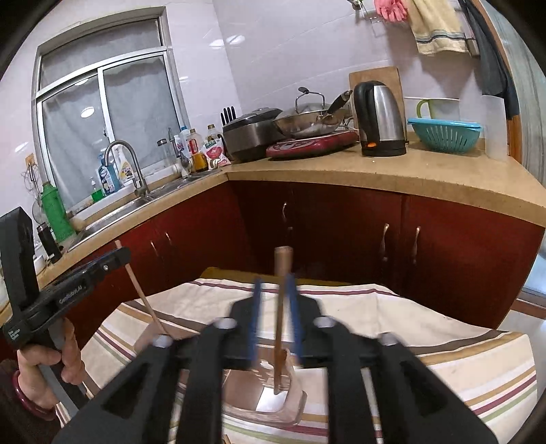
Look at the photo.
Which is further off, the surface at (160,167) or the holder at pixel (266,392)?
The surface at (160,167).
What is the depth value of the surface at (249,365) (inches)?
About 2.6 inches.
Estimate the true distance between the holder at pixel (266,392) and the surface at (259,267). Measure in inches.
About 33.5 inches.
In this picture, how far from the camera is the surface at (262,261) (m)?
About 1.029 meters.
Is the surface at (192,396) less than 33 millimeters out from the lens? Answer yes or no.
No.
